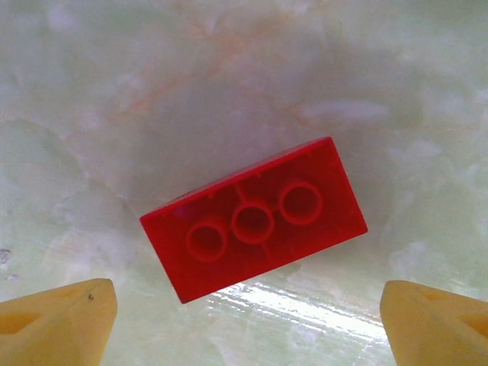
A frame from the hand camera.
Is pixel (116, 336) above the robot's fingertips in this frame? no
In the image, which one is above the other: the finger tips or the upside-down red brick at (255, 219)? the upside-down red brick at (255, 219)
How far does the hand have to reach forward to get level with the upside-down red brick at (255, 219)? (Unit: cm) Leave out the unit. 0.9
